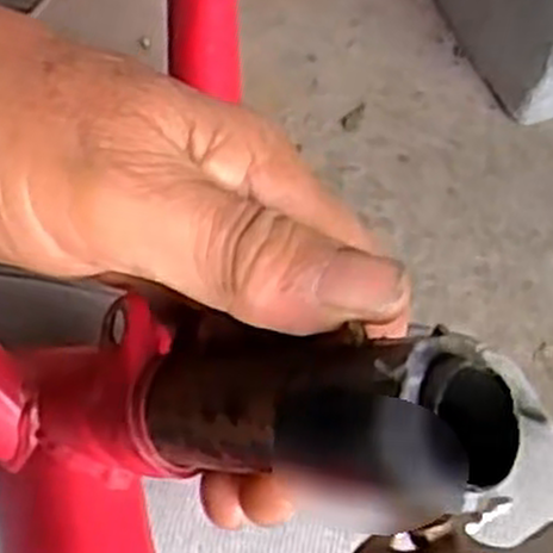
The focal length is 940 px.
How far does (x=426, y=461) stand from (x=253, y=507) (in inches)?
2.45

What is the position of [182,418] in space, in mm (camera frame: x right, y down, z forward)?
(-22, 32, 219)

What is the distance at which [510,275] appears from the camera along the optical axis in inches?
34.19

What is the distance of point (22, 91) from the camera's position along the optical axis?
7.23 inches

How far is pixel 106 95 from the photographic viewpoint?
0.186 metres

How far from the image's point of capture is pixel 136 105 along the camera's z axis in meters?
0.186

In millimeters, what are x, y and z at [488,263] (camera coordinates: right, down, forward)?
(181, -13, 868)

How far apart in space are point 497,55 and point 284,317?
76.8 cm

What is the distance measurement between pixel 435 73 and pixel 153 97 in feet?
2.588

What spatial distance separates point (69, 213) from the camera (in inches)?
7.11

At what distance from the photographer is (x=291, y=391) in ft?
0.646

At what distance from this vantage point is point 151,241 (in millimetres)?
182

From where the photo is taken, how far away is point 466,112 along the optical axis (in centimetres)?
92.8

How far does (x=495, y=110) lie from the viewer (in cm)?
93.6

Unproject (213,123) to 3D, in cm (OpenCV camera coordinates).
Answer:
(-1.3, -3.2, 19.8)
